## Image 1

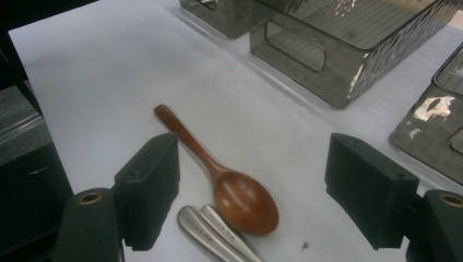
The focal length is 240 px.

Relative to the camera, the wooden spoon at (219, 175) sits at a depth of 21.1 cm.
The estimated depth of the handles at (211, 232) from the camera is 18.9 cm.
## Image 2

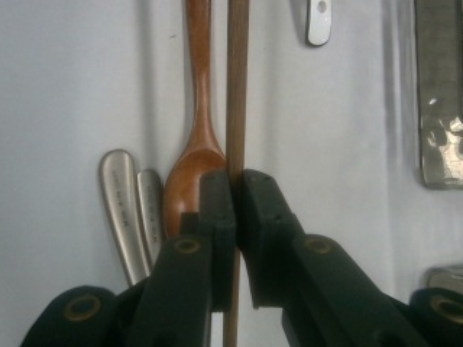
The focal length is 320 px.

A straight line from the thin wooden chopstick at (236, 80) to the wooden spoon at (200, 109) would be 8.2 cm long.
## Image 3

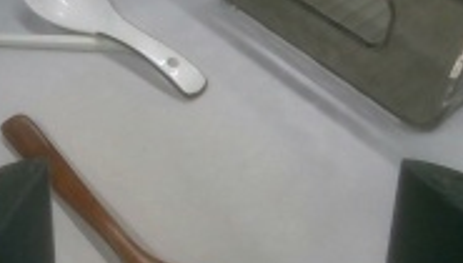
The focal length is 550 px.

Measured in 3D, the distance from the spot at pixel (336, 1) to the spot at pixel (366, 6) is 1.6 cm.
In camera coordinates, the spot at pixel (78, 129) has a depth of 27.0 cm.
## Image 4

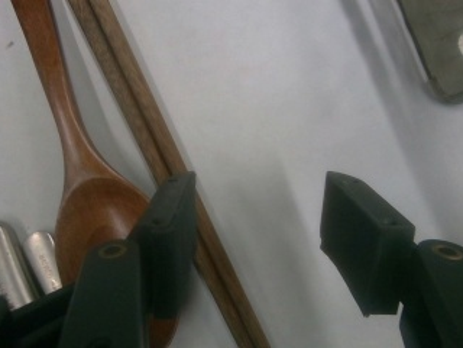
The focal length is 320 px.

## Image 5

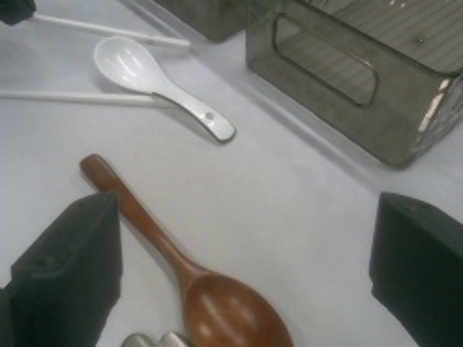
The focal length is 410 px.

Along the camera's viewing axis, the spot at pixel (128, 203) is 24.4 cm out.
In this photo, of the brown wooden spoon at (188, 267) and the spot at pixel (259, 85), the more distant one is the spot at pixel (259, 85).
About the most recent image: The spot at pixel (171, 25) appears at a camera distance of 37.2 cm.
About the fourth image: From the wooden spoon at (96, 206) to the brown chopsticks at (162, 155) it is 3.1 cm.
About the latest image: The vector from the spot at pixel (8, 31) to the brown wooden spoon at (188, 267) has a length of 30.3 cm.
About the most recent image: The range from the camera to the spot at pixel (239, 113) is 30.2 cm.
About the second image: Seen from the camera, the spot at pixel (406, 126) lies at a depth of 21.3 cm.
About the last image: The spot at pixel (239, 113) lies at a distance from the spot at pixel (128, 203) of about 10.8 cm.
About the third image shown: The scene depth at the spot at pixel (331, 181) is 25.4 cm.
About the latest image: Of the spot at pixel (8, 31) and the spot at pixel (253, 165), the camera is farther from the spot at pixel (8, 31).
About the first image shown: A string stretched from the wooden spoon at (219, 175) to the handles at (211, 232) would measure 4.7 cm.
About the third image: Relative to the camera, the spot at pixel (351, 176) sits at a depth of 25.6 cm.
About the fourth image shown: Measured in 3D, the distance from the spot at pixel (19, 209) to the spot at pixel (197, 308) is 7.9 cm.
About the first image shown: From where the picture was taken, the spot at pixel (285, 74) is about 29.2 cm away.
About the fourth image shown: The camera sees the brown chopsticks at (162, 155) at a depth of 12.5 cm.
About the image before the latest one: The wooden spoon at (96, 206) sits 11.1 cm from the camera.
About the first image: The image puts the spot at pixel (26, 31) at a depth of 40.4 cm.
